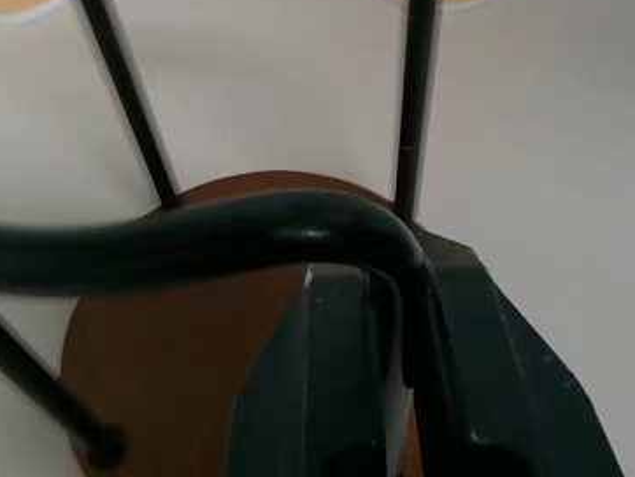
So is the spot at (269, 384) further from the camera than 0.1 meters, would you say? (yes/no)
No
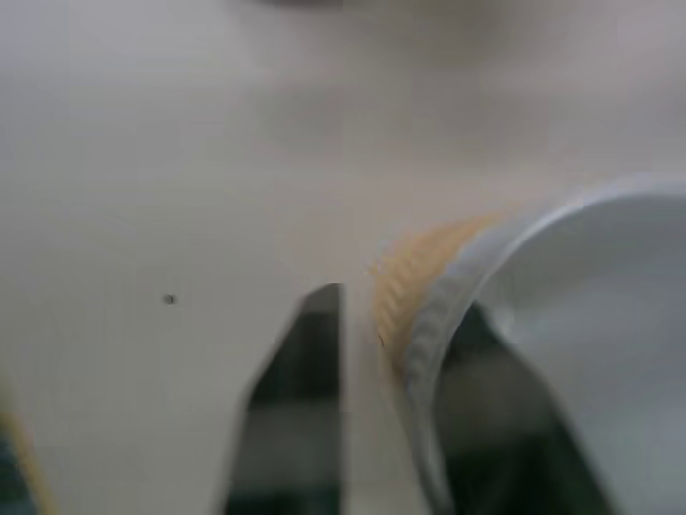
So is the spot at (308, 216) further from the camera than 0.27 meters, would you say? (yes/no)
No
